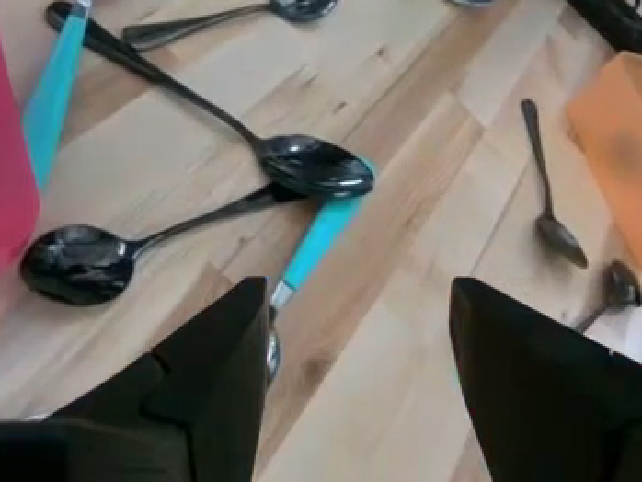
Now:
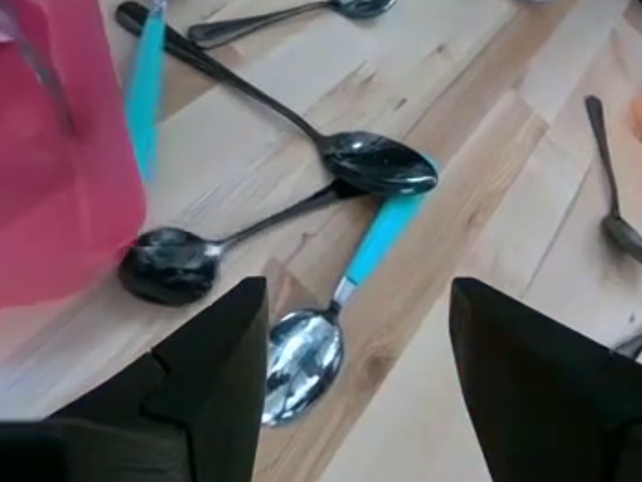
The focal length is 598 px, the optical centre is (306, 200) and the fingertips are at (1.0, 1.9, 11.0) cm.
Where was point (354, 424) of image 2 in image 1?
[291, 426]
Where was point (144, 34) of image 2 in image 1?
[63, 31]
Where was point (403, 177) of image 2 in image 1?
[338, 180]
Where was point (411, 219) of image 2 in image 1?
[349, 223]
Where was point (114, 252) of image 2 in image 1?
[11, 250]
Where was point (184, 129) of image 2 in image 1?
[117, 132]
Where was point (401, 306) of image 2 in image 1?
[338, 309]
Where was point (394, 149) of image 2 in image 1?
[333, 153]
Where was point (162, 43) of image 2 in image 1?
[83, 40]
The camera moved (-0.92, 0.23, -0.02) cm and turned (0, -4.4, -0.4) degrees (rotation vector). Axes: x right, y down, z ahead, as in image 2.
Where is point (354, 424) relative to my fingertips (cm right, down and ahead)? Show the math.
Match in image 1: (291, 426)
Lens distortion: small
Corrected for the turn = (291, 426) rotated by (0, 4.4, 0.4) degrees = (335, 426)
Parallax in x = 335 − 354 = -19 px
Pixels from centre = 335 − 306 = 29 px
Depth = (focal length × move right − pixels from centre × move ahead) / parallax = (598 × (-0.92) − 29 × (-0.02)) / (-19) = (-550.16 − (-0.58)) / (-19) = -549.58 / (-19) = 28.9 cm
Right of the camera = (x − centre x) × depth / focal length = (354 − 306) × 28.9 / 598 = 2.3 cm
Down from the camera = (y − centre y) × depth / focal length = (424 − 200) × 28.9 / 598 = 10.8 cm
Offset = (right, down, depth) − fingertips = (2.3, 10.8, 28.9) − (1.0, 1.9, 11.0) = (1.3, 8.9, 17.9) cm
Between the fingers? no
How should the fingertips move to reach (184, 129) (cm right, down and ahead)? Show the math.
Match in image 1: (117, 132)
Lens distortion: small
Corrected for the turn = (117, 132) rotated by (0, 4.4, 0.4) degrees = (167, 132)
Parallax in x = 167 − 184 = -17 px
Pixels from centre = 167 − 306 = -139 px
Depth = (focal length × move right − pixels from centre × move ahead) / parallax = (598 × (-0.92) − (-139) × (-0.02)) / (-17) = (-550.16 − 2.78) / (-17) = -552.94 / (-17) = 32.5 cm
Right of the camera = (x − centre x) × depth / focal length = (184 − 306) × 32.5 / 598 = -6.6 cm
Down from the camera = (y − centre y) × depth / focal length = (129 − 200) × 32.5 / 598 = -3.9 cm
Offset = (right, down, depth) − fingertips = (-6.6, -3.9, 32.5) − (1.0, 1.9, 11.0) = (-7.6, -5.8, 21.5) cm
Between the fingers? no
